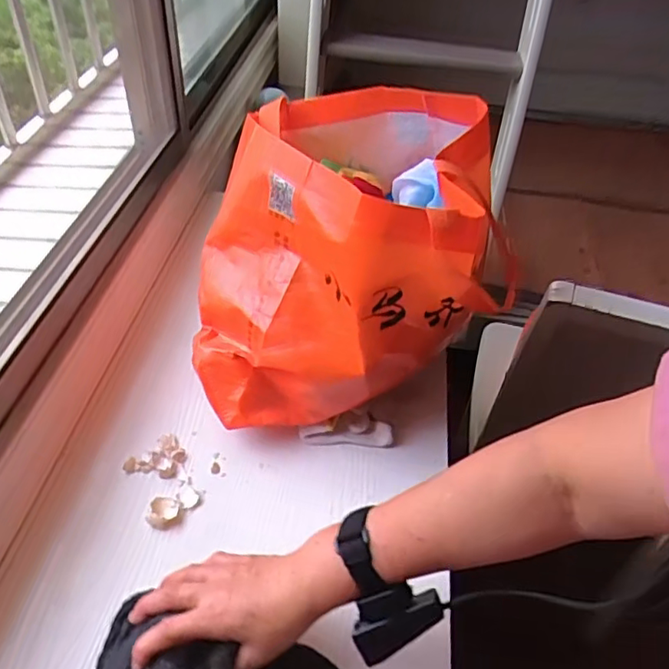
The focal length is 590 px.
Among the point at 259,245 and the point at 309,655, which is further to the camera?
the point at 259,245

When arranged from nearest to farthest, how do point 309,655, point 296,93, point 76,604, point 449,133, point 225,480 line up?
point 309,655, point 76,604, point 225,480, point 449,133, point 296,93

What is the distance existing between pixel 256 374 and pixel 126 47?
58.8 cm

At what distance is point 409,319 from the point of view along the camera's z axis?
0.562 metres

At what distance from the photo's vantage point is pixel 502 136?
1196mm

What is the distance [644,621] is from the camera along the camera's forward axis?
104.6 cm

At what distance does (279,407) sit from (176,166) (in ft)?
1.757

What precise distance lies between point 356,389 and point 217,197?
56.1 centimetres

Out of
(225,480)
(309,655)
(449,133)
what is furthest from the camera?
(449,133)

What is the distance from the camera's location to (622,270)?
1.732 m

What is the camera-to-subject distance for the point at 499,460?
1.374 ft

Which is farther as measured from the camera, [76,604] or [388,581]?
[76,604]

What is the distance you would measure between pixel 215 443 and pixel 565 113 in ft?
5.297

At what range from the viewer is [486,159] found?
63.0 cm

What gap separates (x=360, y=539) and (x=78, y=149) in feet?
2.753

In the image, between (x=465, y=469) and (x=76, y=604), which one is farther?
(x=76, y=604)

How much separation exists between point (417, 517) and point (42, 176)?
80.2 centimetres

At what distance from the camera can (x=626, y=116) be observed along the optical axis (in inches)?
73.24

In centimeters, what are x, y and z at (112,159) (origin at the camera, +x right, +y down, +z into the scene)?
(-36.2, -28.6, 96.3)

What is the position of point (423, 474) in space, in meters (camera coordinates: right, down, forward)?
(0.102, 0.160, 0.674)

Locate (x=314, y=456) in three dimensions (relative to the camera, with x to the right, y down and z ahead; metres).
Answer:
(-0.023, 0.140, 0.679)

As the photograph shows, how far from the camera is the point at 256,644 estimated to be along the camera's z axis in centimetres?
45.6

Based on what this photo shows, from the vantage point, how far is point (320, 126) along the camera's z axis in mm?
736
